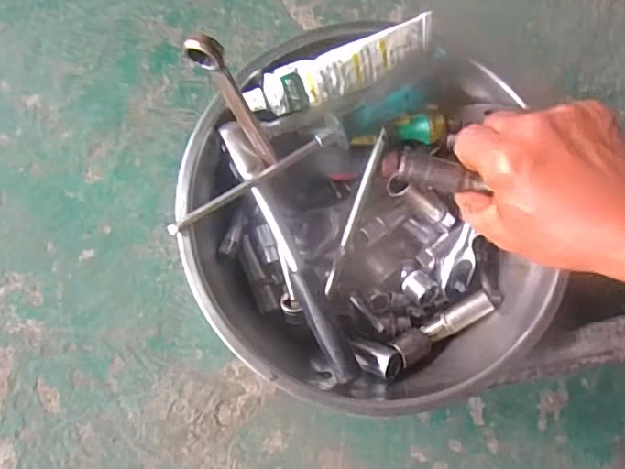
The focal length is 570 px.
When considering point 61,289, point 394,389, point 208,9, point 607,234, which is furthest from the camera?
point 208,9

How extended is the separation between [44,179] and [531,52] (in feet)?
1.391

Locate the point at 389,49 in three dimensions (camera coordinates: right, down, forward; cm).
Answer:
(5.4, -13.0, 40.1)

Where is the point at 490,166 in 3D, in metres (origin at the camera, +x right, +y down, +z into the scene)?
(0.101, -0.039, 0.323)

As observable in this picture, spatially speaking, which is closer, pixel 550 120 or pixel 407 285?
pixel 550 120

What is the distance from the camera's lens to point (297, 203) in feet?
1.415

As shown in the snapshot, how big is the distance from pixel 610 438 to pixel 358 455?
20.4 centimetres

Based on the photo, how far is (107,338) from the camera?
439 mm

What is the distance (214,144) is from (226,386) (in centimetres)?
18.5

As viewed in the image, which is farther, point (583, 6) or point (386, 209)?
point (583, 6)

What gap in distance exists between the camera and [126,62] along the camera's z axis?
1.554 feet

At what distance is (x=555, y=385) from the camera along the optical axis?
0.460 metres

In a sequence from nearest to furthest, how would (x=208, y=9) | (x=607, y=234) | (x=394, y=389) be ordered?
(x=607, y=234) < (x=394, y=389) < (x=208, y=9)

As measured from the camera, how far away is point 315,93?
1.335 feet

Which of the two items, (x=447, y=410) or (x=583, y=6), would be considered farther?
(x=583, y=6)

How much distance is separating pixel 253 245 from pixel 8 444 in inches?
9.14

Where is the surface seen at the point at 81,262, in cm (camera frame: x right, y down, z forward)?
(-18.0, 2.2, 44.5)

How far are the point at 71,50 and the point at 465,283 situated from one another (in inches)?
14.55

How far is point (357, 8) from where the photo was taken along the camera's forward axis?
19.55 inches

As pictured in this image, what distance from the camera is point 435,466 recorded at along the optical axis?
0.442 m

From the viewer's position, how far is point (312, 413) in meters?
0.441

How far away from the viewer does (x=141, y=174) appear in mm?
461

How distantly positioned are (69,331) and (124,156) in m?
0.144
